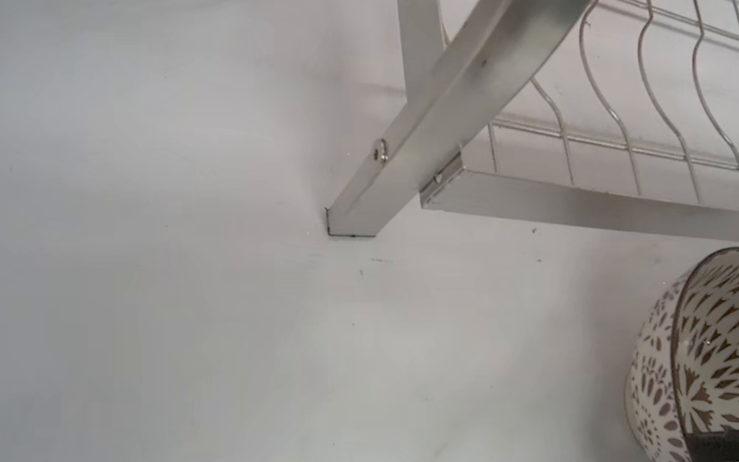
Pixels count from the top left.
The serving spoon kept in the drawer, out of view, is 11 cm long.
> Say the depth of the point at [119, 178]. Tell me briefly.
Estimated at 20.0 cm.
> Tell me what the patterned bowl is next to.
The patterned bowl is next to the silver metal wire rack.
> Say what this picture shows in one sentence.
It shows part of a silver metal wire rack and a brown-patterned bowl against a plain pale surface.
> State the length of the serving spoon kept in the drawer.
The serving spoon is 11 cm long.
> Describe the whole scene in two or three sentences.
A silver metal rack with wavy wires and a curved frame reaches in from the upper right. A cream bowl with a brown leaf-like pattern is partly visible at the lower right. The rest of the view is a plain whitish-grey surface with a few small dark marks.
